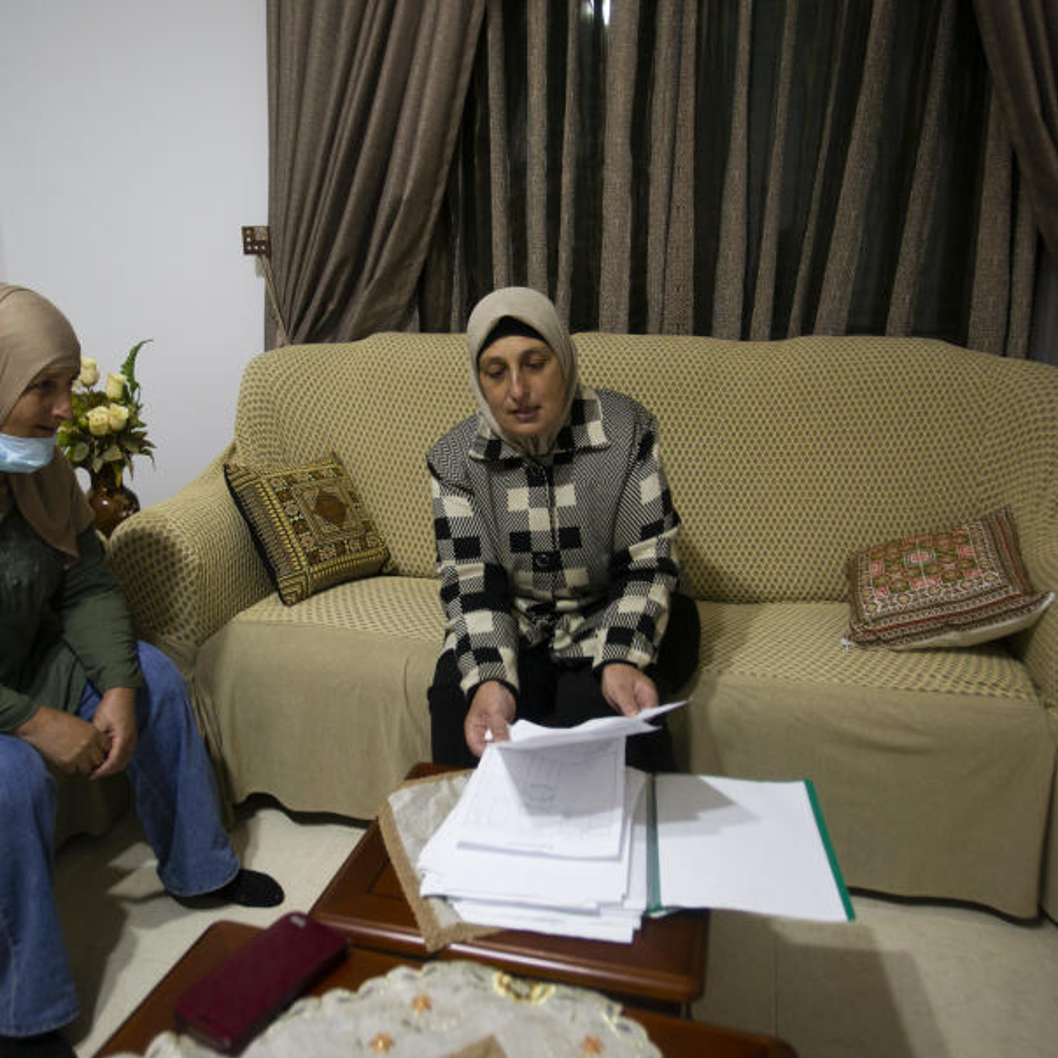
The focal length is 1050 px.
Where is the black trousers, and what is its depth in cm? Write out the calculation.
Pixel: (570, 696)
Endpoints: (433, 720), (696, 664)
Apparent size = √((696 − 433)² + (720 − 664)²) = 269 px
Real size ≈ 45.0 cm
Distance from the camera = focal length × real size / apparent size = 1050 × 45.0 / 269 = 175.7 cm
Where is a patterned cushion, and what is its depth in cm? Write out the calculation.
Pixel: (943, 587)
Endpoints: (852, 601), (1025, 573)
Apparent size = √((1025 − 852)² + (601 − 573)²) = 175 px
Real size ≈ 31.8 cm
Distance from the camera = focal length × real size / apparent size = 1050 × 31.8 / 175 = 190.8 cm
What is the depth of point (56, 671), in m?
1.721
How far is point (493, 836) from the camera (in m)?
1.242
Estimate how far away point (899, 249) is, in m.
2.408
